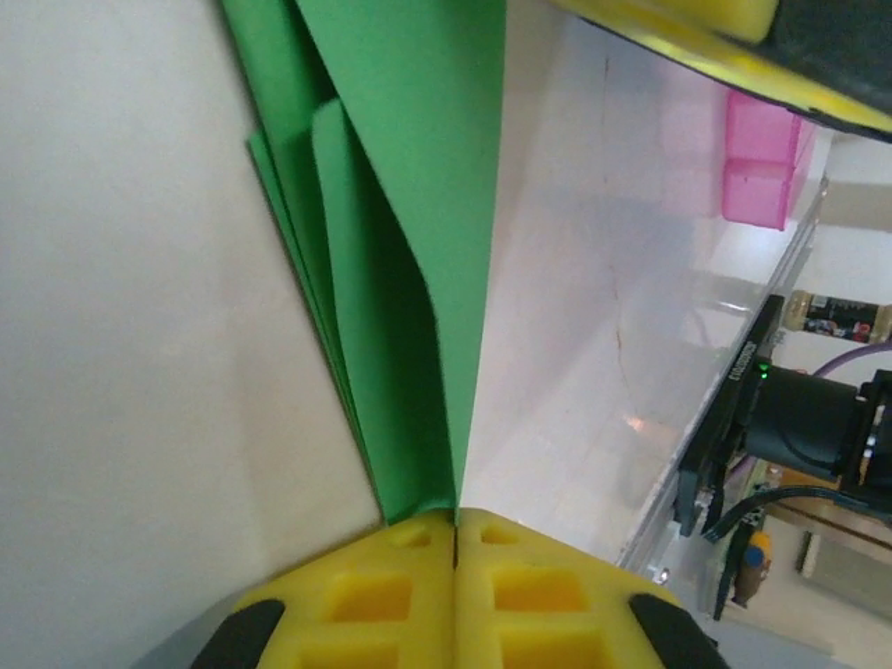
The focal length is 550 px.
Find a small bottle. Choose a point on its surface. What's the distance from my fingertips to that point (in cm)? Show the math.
Where the fingertips would meet: at (455, 537), depth ≈ 9.4 cm
Small bottle: at (831, 317), depth ≈ 49.4 cm
Ahead = object depth - fingertip depth = 49.4 - 9.4 = 40.0 cm
Right of the fingertips ≈ 34.9 cm
Down from the fingertips ≈ -5.0 cm
Straight-line distance = √(ahead² + right² + down²) = √(40.0² + 34.9² + (-5.0)²) = 53.3 cm
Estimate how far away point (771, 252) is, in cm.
35.6
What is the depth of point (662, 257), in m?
0.170
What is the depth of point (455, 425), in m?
0.087
